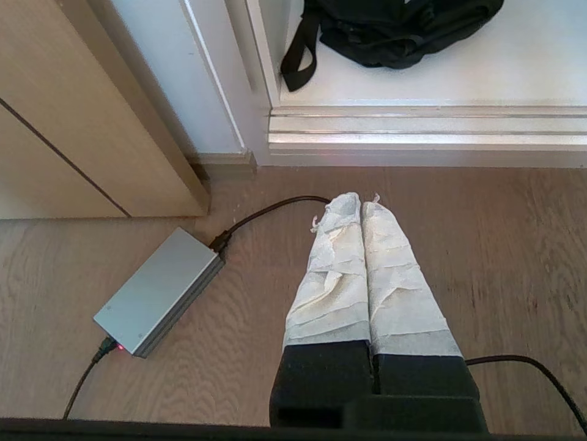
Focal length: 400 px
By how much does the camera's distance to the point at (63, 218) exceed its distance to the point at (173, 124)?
About 5.7 in.

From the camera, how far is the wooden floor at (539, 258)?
About 28.3 in.

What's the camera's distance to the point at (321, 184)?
About 33.0 in.

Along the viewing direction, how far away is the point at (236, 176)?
About 33.7 in.

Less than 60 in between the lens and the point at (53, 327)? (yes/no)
Yes.

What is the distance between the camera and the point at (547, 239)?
About 28.8 in.

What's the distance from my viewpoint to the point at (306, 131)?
About 32.2 in.

